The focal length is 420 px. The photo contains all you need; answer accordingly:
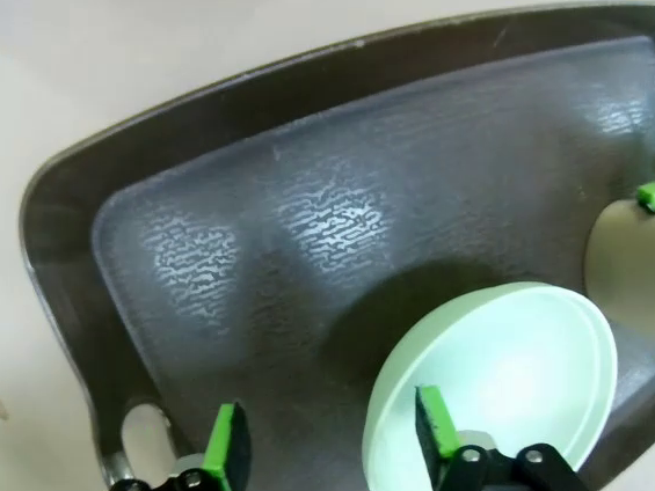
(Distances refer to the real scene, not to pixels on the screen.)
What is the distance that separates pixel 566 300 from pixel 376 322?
81mm

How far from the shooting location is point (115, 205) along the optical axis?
0.454ft

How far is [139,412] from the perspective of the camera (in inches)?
5.93

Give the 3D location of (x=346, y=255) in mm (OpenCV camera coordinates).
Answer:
(7, 4, 165)

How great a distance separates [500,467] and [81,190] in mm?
160

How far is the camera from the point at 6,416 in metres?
0.133

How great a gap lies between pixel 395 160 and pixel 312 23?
65mm

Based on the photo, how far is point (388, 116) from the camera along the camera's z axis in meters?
0.165

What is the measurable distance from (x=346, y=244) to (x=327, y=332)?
0.037 m

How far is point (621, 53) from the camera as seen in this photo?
0.201 m

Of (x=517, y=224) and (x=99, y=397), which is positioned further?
(x=517, y=224)

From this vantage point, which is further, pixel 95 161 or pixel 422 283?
pixel 422 283

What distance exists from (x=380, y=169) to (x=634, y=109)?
18.8 cm

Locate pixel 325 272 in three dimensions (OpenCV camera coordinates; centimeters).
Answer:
(-0.1, 1.1, 16.4)

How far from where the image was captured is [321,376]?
0.170 m

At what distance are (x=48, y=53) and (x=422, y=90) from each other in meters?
0.151

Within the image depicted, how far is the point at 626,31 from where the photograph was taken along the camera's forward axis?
20.1 cm

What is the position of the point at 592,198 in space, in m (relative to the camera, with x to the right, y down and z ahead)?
(0.147, -0.027, 0.201)

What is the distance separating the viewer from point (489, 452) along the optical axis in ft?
0.324

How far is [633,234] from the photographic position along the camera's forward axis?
167 millimetres
